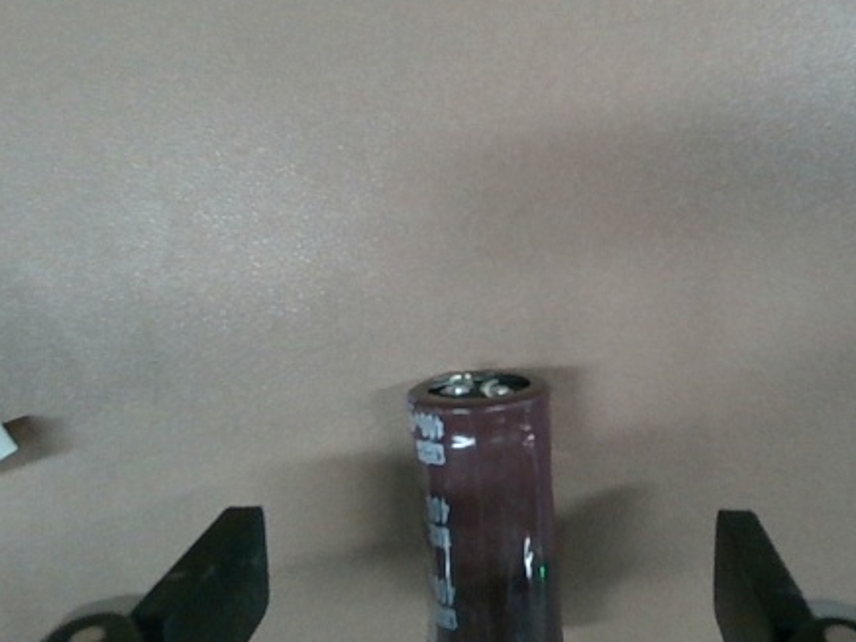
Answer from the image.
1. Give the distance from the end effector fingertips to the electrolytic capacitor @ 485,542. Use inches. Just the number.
0.8
